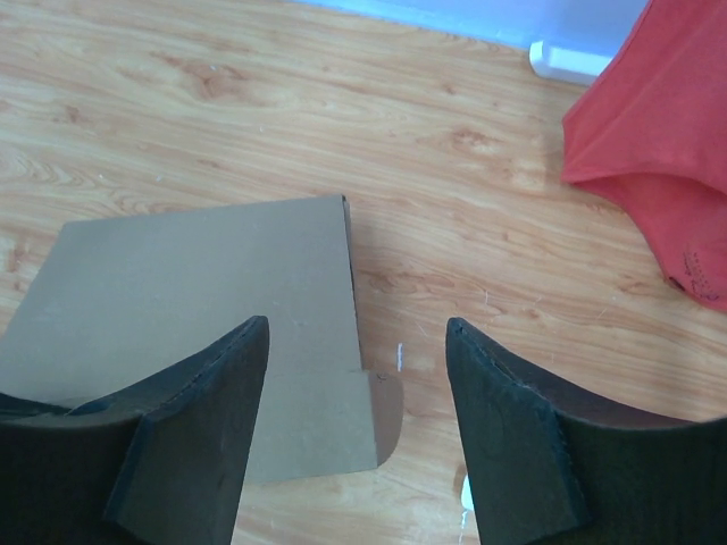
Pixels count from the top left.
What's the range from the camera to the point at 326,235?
37.1 centimetres
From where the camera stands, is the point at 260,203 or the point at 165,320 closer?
the point at 165,320
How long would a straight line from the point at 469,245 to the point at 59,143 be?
47.1 centimetres
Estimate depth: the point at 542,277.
43.7 centimetres
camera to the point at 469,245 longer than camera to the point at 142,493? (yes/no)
yes
